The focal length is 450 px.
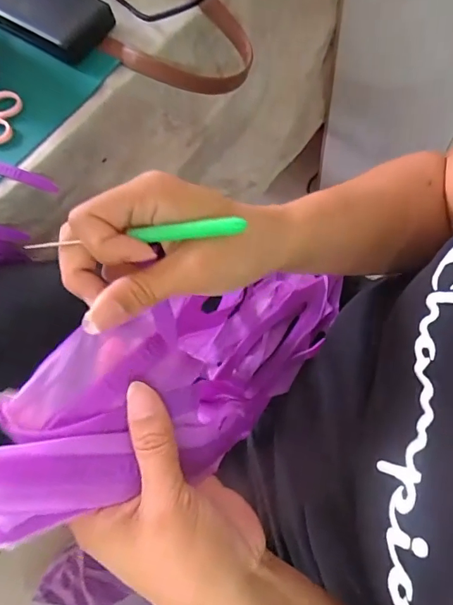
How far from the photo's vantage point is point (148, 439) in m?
0.23

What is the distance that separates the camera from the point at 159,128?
504mm

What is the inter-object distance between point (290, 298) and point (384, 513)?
0.21m

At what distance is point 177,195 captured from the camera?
23.7 centimetres

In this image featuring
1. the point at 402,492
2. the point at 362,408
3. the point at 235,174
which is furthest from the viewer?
the point at 235,174

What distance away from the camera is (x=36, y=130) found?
439 mm

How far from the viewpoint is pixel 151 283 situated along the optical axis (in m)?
0.23

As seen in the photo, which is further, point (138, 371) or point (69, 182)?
point (69, 182)

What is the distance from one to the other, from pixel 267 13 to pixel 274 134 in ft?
0.64

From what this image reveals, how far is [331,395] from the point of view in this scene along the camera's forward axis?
13.73 inches

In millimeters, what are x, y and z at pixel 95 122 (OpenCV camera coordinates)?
(-129, -181, 454)

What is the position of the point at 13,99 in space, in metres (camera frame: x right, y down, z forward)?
(-0.208, -0.201, 0.454)

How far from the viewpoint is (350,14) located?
1.736ft

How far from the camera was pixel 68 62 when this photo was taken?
0.46m

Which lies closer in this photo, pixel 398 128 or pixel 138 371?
pixel 138 371

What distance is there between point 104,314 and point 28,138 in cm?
28.9

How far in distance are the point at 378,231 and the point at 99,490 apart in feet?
0.81

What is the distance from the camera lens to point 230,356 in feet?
1.28

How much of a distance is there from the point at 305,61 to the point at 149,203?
0.55 m

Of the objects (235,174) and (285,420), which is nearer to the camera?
(285,420)

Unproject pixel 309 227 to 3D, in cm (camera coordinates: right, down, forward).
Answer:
(5.3, -4.7, 27.6)

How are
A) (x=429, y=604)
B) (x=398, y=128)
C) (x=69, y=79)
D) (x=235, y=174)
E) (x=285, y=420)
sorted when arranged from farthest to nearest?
(x=398, y=128)
(x=235, y=174)
(x=69, y=79)
(x=285, y=420)
(x=429, y=604)

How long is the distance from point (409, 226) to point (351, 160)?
29.11 inches
